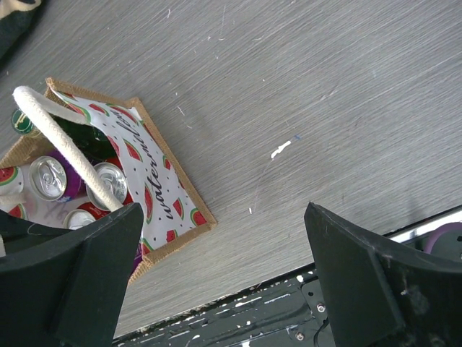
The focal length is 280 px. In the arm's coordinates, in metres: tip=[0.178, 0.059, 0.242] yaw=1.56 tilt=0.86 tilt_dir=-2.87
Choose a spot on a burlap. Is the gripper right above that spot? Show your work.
Burlap: at (26, 150)
Going straight down, the gripper lands at: (279, 180)
Gap right in the image ~ -0.266 m
Gap up in the image ~ 0.037 m
Image right, in the arm's axes = (cos(yaw), sin(yaw)) = (cos(1.56), sin(1.56)) = (0.011, 1.000)
Image up, in the arm's axes = (-sin(yaw), cos(yaw)) = (-1.000, 0.011)
Move = gap right * image right + gap up * image up = -0.266 * (0.011, 1.000) + 0.037 * (-1.000, 0.011) = (-0.040, -0.266) m
New position = tip + move = (0.178, 0.059) + (-0.040, -0.266) = (0.138, -0.207) m
Length of the move = sqrt((-0.040)**2 + (-0.266)**2) = 0.269 m
Lined up (within 0.02 m)? 0.269 >= 0.02, so no
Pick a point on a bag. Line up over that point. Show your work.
Bag: at (177, 215)
Going straight down, the gripper lands at: (279, 180)
Gap right in the image ~ -0.115 m
Gap up in the image ~ -0.040 m
Image right, in the arm's axes = (cos(yaw), sin(yaw)) = (cos(1.56), sin(1.56)) = (0.011, 1.000)
Image up, in the arm's axes = (-sin(yaw), cos(yaw)) = (-1.000, 0.011)
Move = gap right * image right + gap up * image up = -0.115 * (0.011, 1.000) + (-0.040) * (-1.000, 0.011) = (0.039, -0.115) m
New position = tip + move = (0.178, 0.059) + (0.039, -0.115) = (0.217, -0.056) m
Length of the move = sqrt(0.039**2 + (-0.115)**2) = 0.121 m
Lined up before the move (within 0.02 m)? 0.121 >= 0.02, so no
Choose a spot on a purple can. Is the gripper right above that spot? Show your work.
Purple can: at (55, 181)
Going straight down, the gripper lands at: (279, 180)
Gap right in the image ~ -0.246 m
Gap up in the image ~ 0.001 m
Image right, in the arm's axes = (cos(yaw), sin(yaw)) = (cos(1.56), sin(1.56)) = (0.011, 1.000)
Image up, in the arm's axes = (-sin(yaw), cos(yaw)) = (-1.000, 0.011)
Move = gap right * image right + gap up * image up = -0.246 * (0.011, 1.000) + 0.001 * (-1.000, 0.011) = (-0.004, -0.246) m
New position = tip + move = (0.178, 0.059) + (-0.004, -0.246) = (0.174, -0.187) m
Length of the move = sqrt((-0.004)**2 + (-0.246)**2) = 0.246 m
Lined up (within 0.02 m)? 0.246 >= 0.02, so no
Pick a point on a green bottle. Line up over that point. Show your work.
Green bottle: at (90, 140)
Going straight down, the gripper lands at: (279, 180)
Gap right in the image ~ -0.185 m
Gap up in the image ~ 0.047 m
Image right, in the arm's axes = (cos(yaw), sin(yaw)) = (cos(1.56), sin(1.56)) = (0.011, 1.000)
Image up, in the arm's axes = (-sin(yaw), cos(yaw)) = (-1.000, 0.011)
Move = gap right * image right + gap up * image up = -0.185 * (0.011, 1.000) + 0.047 * (-1.000, 0.011) = (-0.049, -0.184) m
New position = tip + move = (0.178, 0.059) + (-0.049, -0.184) = (0.129, -0.125) m
Length of the move = sqrt((-0.049)**2 + (-0.184)**2) = 0.190 m
Lined up before the move (within 0.02 m)? 0.190 >= 0.02, so no
